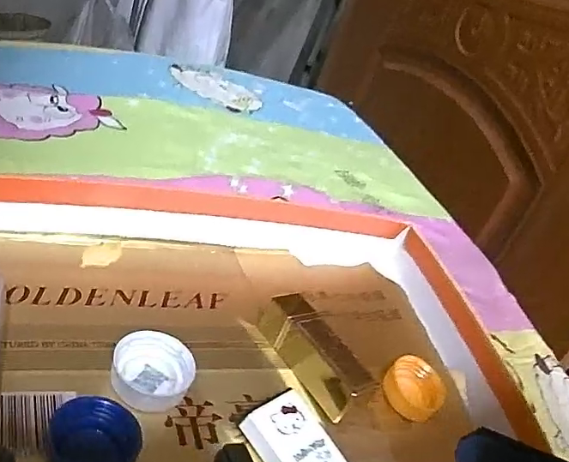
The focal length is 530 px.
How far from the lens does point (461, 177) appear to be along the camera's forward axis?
80.5 centimetres

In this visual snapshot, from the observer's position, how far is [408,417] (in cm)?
22.8

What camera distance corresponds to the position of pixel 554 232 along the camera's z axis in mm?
637

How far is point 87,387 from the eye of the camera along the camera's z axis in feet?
0.564

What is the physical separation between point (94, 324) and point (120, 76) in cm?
31.2

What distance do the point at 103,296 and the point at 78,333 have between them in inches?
1.06

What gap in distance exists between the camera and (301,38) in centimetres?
140.5

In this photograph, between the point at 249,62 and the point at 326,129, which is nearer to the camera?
the point at 326,129

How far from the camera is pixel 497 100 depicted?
0.739 metres

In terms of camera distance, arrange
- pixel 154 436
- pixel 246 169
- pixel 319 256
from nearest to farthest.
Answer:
pixel 154 436 → pixel 319 256 → pixel 246 169

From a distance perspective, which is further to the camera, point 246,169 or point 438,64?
point 438,64

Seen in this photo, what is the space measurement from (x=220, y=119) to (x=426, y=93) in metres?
0.566

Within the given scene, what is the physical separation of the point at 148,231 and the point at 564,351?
57.1cm

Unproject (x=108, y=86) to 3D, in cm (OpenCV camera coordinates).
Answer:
(-14.1, -12.6, 41.8)

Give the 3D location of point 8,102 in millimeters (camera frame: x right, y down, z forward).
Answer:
(-194, -102, 342)

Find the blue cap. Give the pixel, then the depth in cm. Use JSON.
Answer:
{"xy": [93, 441], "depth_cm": 14.3}

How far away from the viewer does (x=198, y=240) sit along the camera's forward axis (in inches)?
10.63

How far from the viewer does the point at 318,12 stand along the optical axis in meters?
1.228
